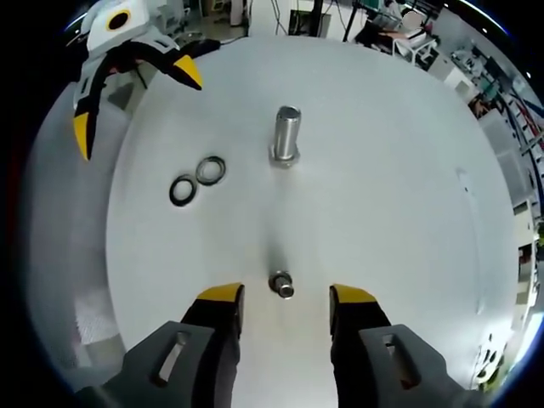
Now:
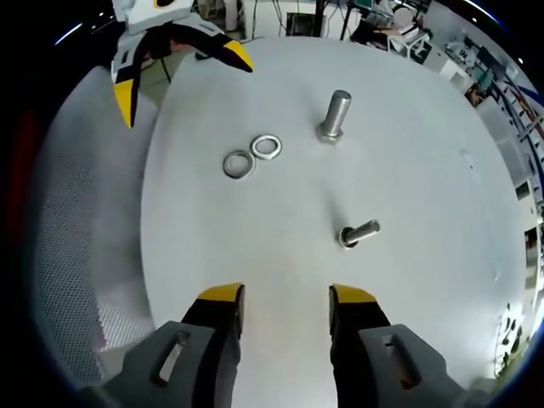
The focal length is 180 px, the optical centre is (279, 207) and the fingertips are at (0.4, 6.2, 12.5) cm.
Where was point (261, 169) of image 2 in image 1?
[205, 196]
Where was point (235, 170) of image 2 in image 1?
[180, 197]
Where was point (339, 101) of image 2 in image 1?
[285, 121]
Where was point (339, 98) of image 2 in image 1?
[284, 118]
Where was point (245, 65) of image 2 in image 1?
[194, 83]
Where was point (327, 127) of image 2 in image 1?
[278, 149]
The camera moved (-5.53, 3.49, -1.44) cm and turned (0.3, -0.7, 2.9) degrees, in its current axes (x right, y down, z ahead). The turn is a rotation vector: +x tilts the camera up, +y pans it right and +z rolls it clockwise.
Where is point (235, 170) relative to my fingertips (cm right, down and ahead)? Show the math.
In image 1: (180, 197)
Lens distortion: too large to triangulate
Depth ≈ 18.5 cm
Right of the camera ≈ -4.7 cm
Down from the camera ≈ -3.9 cm
From the fingertips = (right, down, depth) − fingertips = (-4.7, -3.9, 18.5) − (0.4, 6.2, 12.5) = (-5.1, -10.1, 6.0) cm
Is that point where the fingertips would close? no
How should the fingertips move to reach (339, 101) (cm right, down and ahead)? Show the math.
In image 1: (285, 121)
Lens distortion: too large to triangulate
Depth ≈ 14.4 cm
Right of the camera ≈ 5.7 cm
Down from the camera ≈ -10.1 cm
From the fingertips = (right, down, depth) − fingertips = (5.7, -10.1, 14.4) − (0.4, 6.2, 12.5) = (5.3, -16.3, 1.9) cm
Is that point where the fingertips would close? no
